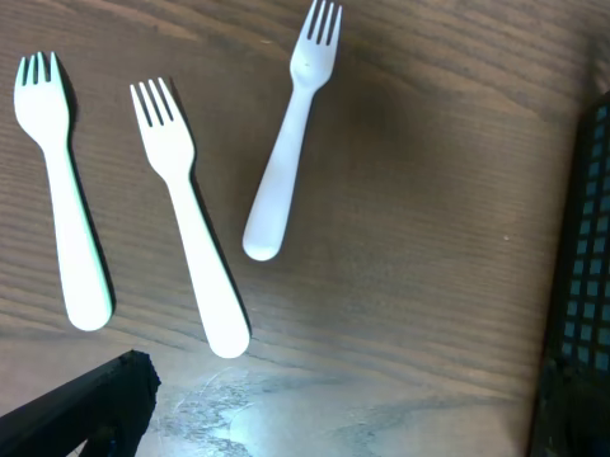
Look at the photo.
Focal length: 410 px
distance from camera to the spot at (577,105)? The spot at (577,105) sits about 10.3 in away.
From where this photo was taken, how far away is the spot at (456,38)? Roughly 10.4 in.
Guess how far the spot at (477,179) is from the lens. Approximately 10.0 in.
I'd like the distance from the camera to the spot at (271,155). Close to 9.9 in.
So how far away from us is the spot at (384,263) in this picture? 9.8 in from the camera.
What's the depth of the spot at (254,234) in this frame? 9.5 in or so.
